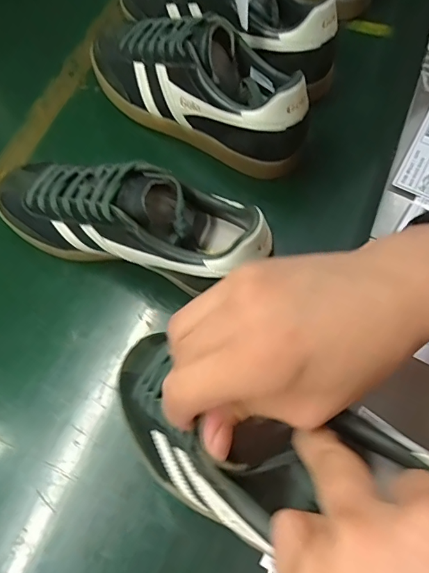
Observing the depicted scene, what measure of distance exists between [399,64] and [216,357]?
0.507m

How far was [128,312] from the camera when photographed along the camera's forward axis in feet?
1.325

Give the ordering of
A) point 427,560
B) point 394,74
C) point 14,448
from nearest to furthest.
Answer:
point 427,560 < point 14,448 < point 394,74

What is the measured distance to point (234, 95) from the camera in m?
0.443

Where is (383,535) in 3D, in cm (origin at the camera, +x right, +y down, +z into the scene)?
(4.8, 7.1, 12.4)

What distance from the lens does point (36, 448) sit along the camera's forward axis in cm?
36.3

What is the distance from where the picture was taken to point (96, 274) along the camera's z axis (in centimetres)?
41.8

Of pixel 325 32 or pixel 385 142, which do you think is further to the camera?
pixel 385 142

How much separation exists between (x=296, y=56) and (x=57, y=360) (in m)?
0.376

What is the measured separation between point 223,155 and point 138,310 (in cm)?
18.4

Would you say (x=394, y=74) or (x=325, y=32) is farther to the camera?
(x=394, y=74)

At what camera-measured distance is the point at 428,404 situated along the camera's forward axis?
0.536 m

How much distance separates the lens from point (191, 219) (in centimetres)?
40.0

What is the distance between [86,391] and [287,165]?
0.928 feet

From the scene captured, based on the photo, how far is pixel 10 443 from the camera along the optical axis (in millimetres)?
365

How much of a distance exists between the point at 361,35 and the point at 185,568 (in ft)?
1.936

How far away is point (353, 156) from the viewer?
537mm

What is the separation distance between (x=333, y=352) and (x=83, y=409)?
0.892 feet

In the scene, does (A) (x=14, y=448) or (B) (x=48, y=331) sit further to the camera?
(B) (x=48, y=331)

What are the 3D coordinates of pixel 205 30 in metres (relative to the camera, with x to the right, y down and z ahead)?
(-0.008, -0.231, 0.394)

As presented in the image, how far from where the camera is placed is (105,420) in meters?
0.367

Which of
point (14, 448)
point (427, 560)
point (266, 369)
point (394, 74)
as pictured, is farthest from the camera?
point (394, 74)

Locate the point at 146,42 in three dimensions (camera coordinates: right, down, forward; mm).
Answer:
(-68, -247, 442)
